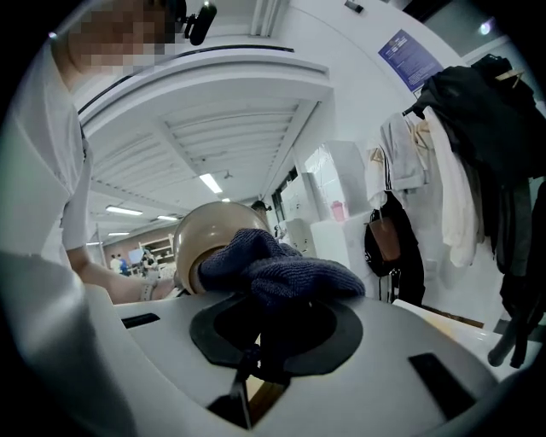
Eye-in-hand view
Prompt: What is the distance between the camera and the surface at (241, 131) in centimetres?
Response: That's 180 cm.

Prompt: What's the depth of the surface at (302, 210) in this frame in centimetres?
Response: 151 cm or so.

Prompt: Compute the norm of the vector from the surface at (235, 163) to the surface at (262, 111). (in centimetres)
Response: Roughly 143 cm in a straight line.

